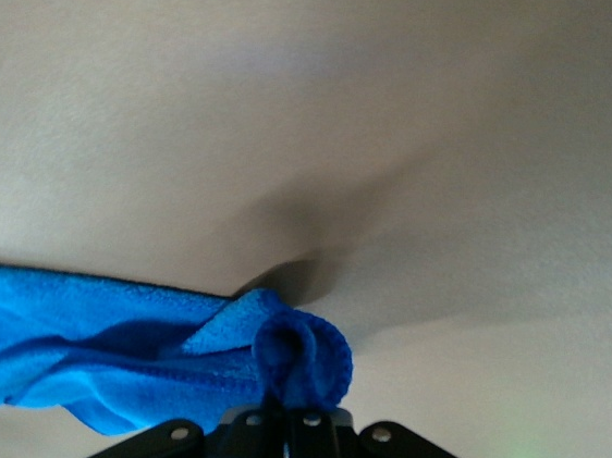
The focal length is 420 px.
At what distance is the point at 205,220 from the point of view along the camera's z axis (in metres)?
0.147

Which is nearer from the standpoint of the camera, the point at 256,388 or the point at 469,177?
the point at 469,177

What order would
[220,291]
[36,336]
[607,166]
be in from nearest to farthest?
[607,166]
[220,291]
[36,336]

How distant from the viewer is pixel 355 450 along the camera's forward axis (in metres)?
0.109

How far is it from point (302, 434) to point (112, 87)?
0.351 feet

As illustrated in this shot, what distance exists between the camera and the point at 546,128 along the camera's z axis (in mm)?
95

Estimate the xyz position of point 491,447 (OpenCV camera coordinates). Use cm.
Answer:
(10.1, 12.0, 22.2)

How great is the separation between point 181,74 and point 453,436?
0.221 meters

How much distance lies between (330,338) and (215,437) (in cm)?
5.0

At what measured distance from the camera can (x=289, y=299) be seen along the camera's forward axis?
0.557 feet

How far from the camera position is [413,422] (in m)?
0.223

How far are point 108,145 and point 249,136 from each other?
48 mm

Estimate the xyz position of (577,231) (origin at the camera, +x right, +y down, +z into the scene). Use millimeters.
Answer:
(75, 1, 112)

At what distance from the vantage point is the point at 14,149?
0.146 meters

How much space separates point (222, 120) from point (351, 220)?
4.8cm

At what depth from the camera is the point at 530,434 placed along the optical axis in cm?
20.1

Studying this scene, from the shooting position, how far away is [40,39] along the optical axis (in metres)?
0.113

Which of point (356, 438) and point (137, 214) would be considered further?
point (137, 214)

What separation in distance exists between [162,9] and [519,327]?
0.484ft

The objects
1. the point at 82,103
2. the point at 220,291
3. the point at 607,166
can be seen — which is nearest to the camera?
the point at 607,166

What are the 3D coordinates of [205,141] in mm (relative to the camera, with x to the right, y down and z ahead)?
(-29, -25, 123)

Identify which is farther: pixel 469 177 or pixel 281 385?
pixel 281 385

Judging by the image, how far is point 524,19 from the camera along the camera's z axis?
8.1 centimetres
